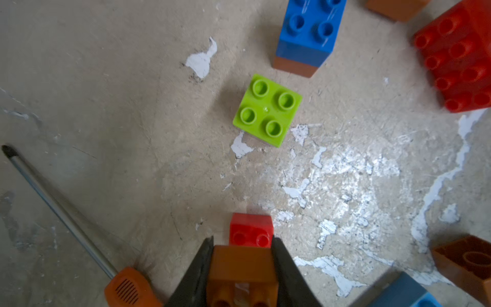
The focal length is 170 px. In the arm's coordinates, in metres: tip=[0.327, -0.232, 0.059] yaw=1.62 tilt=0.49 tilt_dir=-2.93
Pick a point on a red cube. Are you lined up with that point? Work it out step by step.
Red cube: pixel (251, 227)
Spot straight below the gripper: (243, 247)
Gap right in the image ≈ 0.003 m
Gap up in the image ≈ 0.000 m
Image right, in the arm's axes = (cos(yaw), sin(yaw)) = (cos(1.62), sin(1.62)) = (-0.049, 0.999)
Image up, in the arm's axes = (-sin(yaw), cos(yaw)) = (-0.999, -0.049)
Move = gap right · image right + gap up · image up = 0.003 · (-0.049, 0.999) + 0.000 · (-0.999, -0.049) = (0.000, 0.003) m
Target = tip + move = (0.327, -0.232) + (0.000, 0.003) = (0.327, -0.229) m
Distance to move = √(0.000² + 0.003²) = 0.003 m
Lined up (within 0.02 m)? 0.003 < 0.02, so yes
